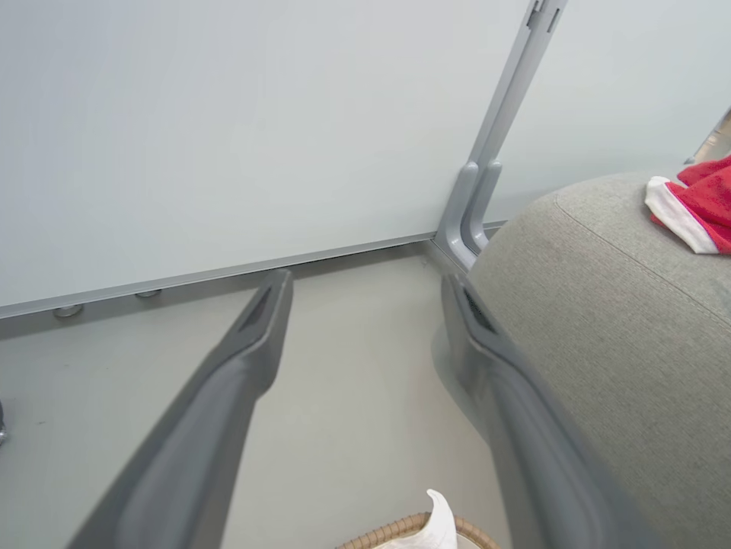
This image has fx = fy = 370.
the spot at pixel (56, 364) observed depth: 48 cm
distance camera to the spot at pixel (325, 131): 50 cm
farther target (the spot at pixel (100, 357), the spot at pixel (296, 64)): the spot at pixel (100, 357)
